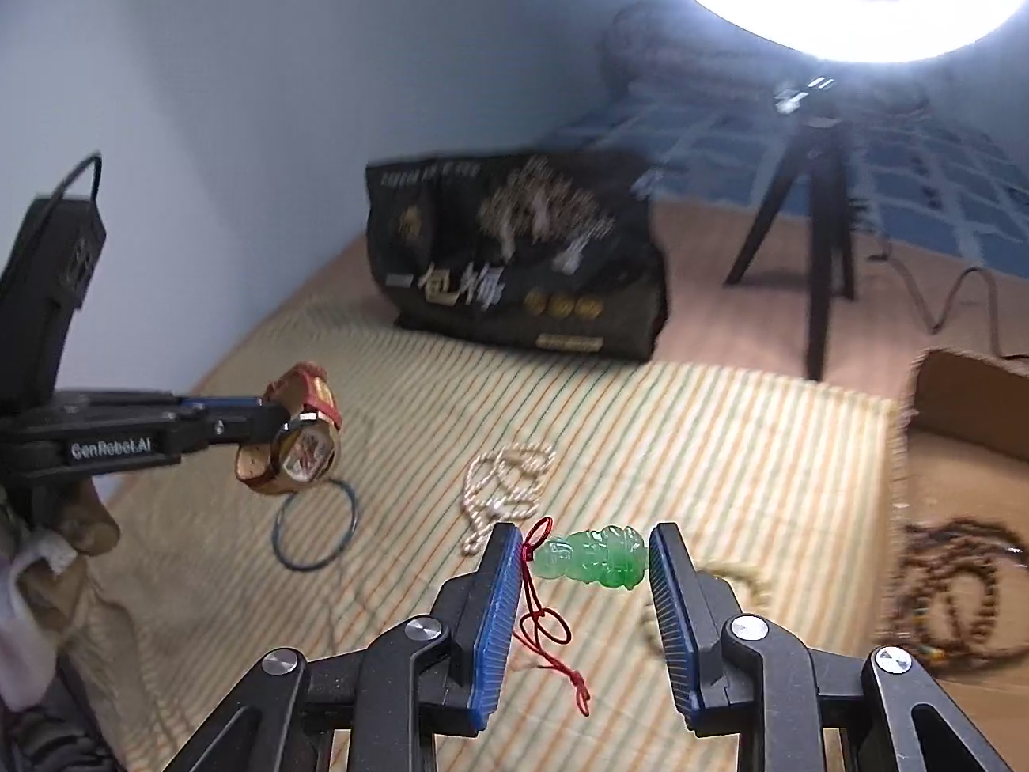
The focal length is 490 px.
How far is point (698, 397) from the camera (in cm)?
31.0
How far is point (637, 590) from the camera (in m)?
0.231
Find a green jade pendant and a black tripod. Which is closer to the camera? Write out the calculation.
Green jade pendant: at (595, 558), depth ≈ 12.1 cm
Black tripod: at (818, 256), depth ≈ 28.6 cm
Depths: 12.1 < 28.6
Closer: green jade pendant
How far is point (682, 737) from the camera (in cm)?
17.8
